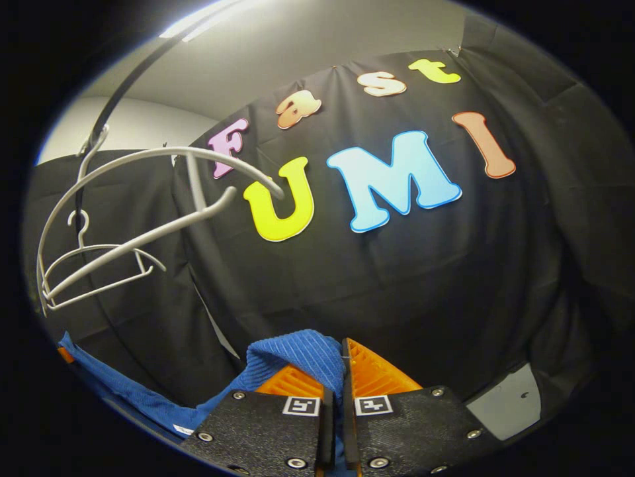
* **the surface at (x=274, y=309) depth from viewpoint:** 0.681 m
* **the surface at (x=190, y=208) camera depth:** 0.903 m
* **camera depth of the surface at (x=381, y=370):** 0.091 m
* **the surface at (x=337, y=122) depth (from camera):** 0.685 m
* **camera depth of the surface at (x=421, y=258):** 0.495 m
